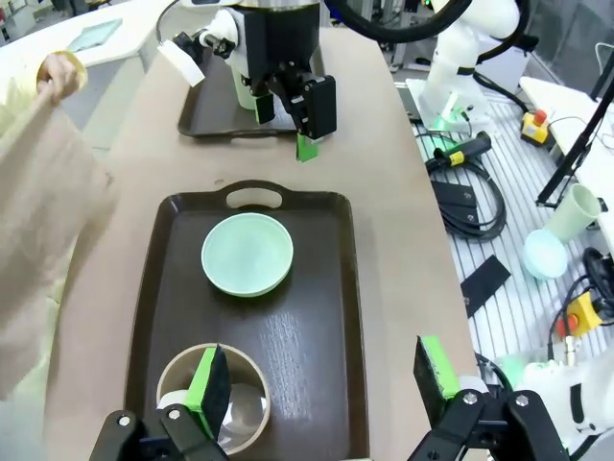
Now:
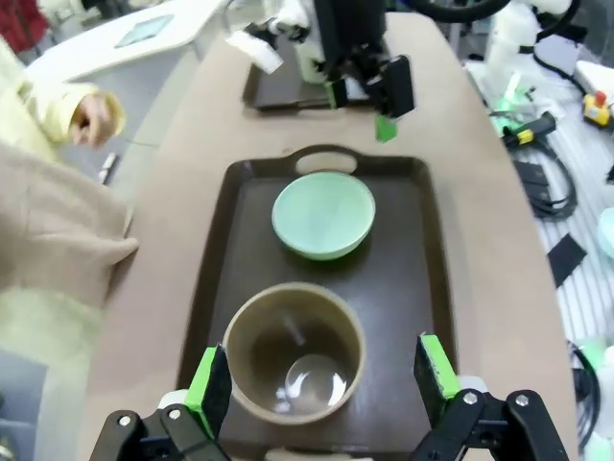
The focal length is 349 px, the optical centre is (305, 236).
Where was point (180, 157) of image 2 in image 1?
[119, 186]
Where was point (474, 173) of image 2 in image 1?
[396, 206]
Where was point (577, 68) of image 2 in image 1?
[520, 84]
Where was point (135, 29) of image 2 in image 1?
[83, 34]
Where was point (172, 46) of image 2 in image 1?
[118, 57]
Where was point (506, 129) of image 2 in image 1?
[437, 151]
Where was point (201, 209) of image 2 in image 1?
[139, 241]
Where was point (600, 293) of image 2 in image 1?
[523, 312]
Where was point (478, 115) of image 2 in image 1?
[406, 144]
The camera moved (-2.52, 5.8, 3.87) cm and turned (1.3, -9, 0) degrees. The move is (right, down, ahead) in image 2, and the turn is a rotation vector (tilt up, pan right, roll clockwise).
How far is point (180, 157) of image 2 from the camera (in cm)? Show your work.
Match in image 1: (119, 186)
Lens distortion: too large to triangulate
Depth by eye ≈ 55.5 cm
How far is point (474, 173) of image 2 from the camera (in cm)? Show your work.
Match in image 1: (396, 206)
Lens distortion: too large to triangulate
Depth by eye ≈ 47.1 cm
